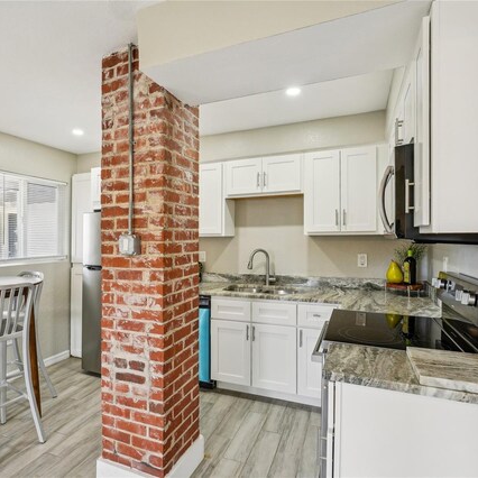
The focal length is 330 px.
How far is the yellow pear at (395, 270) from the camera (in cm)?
275.6
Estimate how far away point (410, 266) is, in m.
2.709
